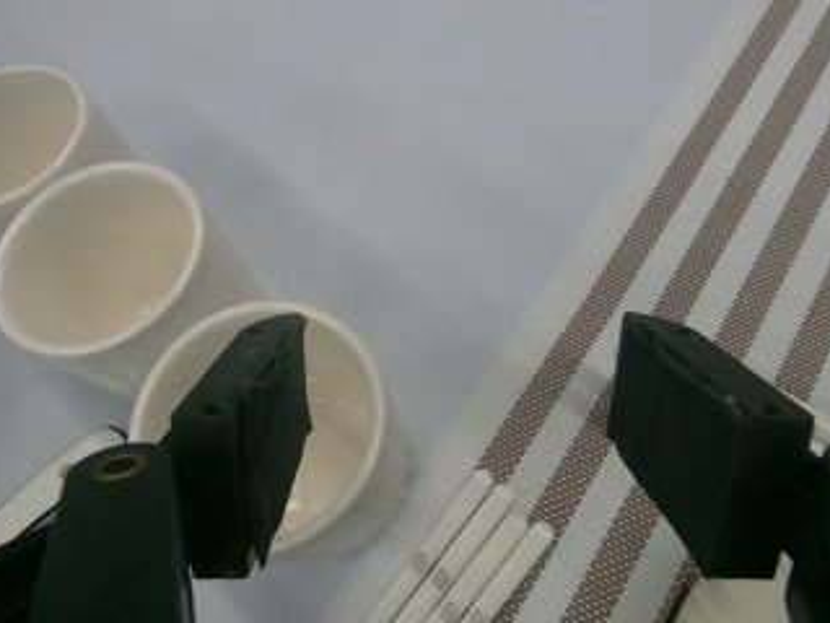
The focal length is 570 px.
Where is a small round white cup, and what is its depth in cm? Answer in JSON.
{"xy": [118, 266], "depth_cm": 19.5}
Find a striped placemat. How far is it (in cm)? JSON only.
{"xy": [771, 234], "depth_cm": 21.4}
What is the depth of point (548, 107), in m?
0.250
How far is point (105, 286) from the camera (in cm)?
19.3
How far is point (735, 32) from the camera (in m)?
0.257
